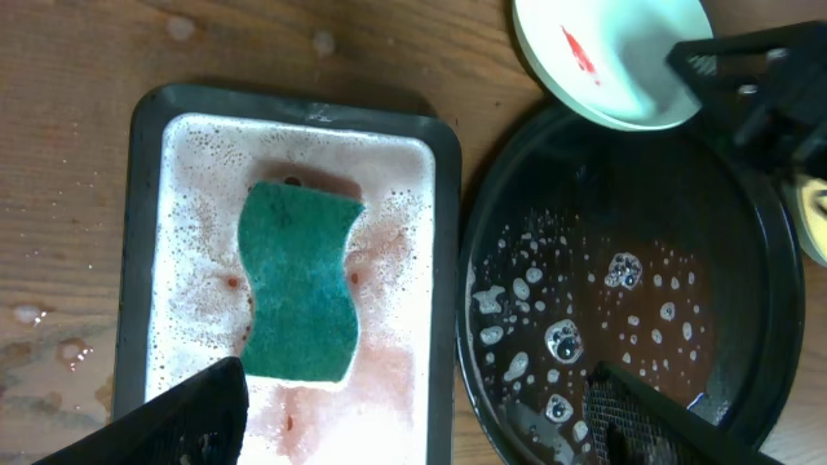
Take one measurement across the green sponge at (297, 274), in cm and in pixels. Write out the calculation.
Actual size ~ 11.6 cm
Edges: (293, 381), (301, 187)
Size in the image = sqrt((301 - 293)**2 + (381 - 187)**2) = 194 px
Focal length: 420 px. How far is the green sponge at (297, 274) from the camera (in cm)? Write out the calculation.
Depth = focal length * actual size / size in the image = 420 * 11.6 / 194 = 25.1 cm
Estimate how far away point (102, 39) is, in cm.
24.8
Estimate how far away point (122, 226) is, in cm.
24.8
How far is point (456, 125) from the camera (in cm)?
31.5
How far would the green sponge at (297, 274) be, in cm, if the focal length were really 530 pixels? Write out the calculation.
Depth = focal length * actual size / size in the image = 530 * 11.6 / 194 = 31.7 cm
